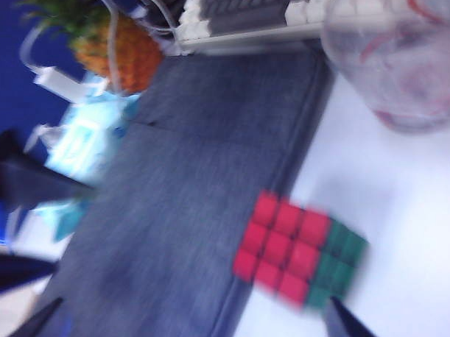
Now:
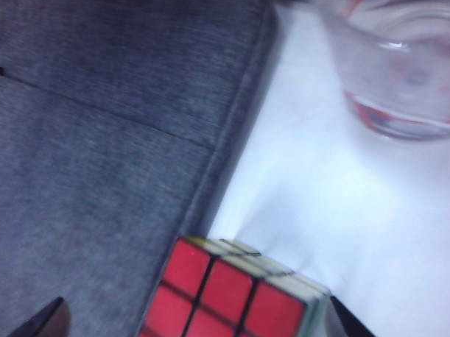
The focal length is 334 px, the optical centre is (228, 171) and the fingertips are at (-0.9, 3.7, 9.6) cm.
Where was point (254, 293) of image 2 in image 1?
[303, 218]
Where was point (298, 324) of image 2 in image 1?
[329, 231]
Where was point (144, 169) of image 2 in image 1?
[241, 171]
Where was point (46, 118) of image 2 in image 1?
[181, 149]
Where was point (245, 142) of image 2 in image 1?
[309, 150]
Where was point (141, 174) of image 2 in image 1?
[239, 174]
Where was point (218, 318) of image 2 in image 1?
[282, 234]
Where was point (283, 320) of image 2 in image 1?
[319, 230]
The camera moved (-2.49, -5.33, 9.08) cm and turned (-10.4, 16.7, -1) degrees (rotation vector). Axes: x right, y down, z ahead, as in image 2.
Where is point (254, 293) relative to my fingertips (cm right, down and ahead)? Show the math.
Same point in image 1: (303, 218)
Lens distortion: small
Without the rotation = (303, 218) rotated by (10.4, -16.7, 1) degrees = (204, 157)
Disparity in y = 157 - 293 = -136 px
Pixels from centre = 157 - 171 = -14 px
Depth = (focal length × move down - pixels from centre × move ahead) / disparity = (334 × (-5.33) - (-14) × 9.08) / (-136) = (-1780.22 - (-127.12)) / (-136) = -1653.1 / (-136) = 12.2 cm
Right of the camera = (x - centre x) × depth / focal length = (254 - 228) × 12.2 / 334 = 0.9 cm
Down from the camera = (y - centre y) × depth / focal length = (293 - 171) × 12.2 / 334 = 4.5 cm
Offset = (right, down, depth) - fingertips = (0.9, 4.5, 12.2) - (-0.9, 3.7, 9.6) = (1.8, 0.8, 2.6) cm
If I closed now, would that point be between the fingertips? no
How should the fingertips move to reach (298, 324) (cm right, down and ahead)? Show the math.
Same point in image 1: (329, 231)
Lens distortion: small
Without the rotation = (329, 231) rotated by (10.4, -16.7, 1) degrees = (227, 169)
Disparity in y = 169 - 324 = -155 px
Pixels from centre = 169 - 171 = -2 px
Depth = (focal length × move down - pixels from centre × move ahead) / disparity = (334 × (-5.33) - (-2) × 9.08) / (-155) = (-1780.22 - (-18.16)) / (-155) = -1762.06 / (-155) = 11.4 cm
Right of the camera = (x - centre x) × depth / focal length = (298 - 228) × 11.4 / 334 = 2.4 cm
Down from the camera = (y - centre y) × depth / focal length = (324 - 171) × 11.4 / 334 = 5.2 cm
Offset = (right, down, depth) - fingertips = (2.4, 5.2, 11.4) - (-0.9, 3.7, 9.6) = (3.3, 1.5, 1.8) cm
If I closed now, would that point be between the fingertips? no
